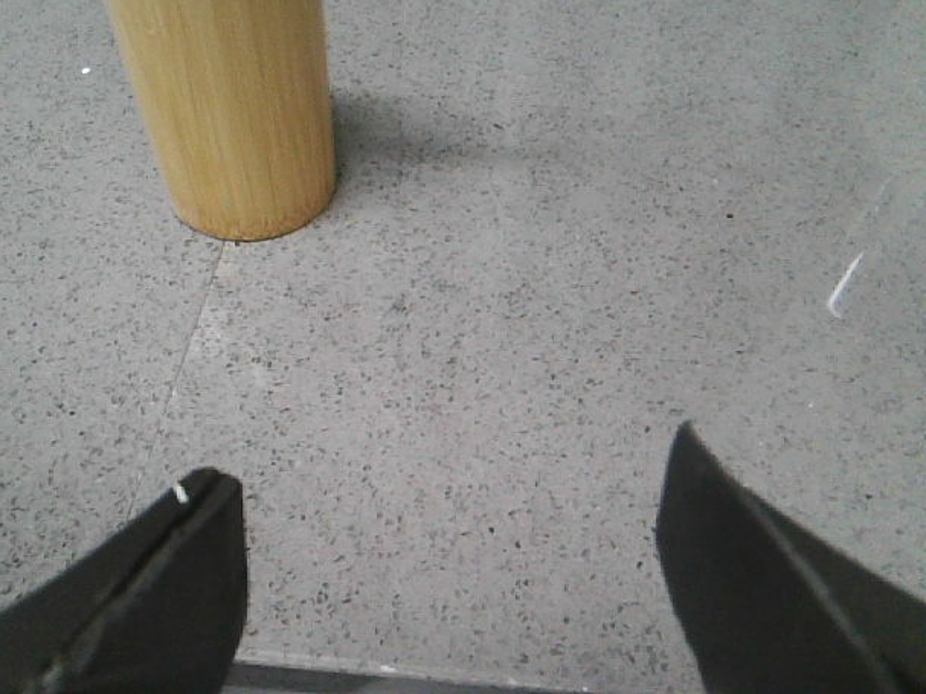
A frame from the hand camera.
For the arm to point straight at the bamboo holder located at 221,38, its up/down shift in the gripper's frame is 6.7cm up.
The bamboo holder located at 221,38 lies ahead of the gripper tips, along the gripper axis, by 18.5cm.
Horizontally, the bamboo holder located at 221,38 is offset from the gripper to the left.
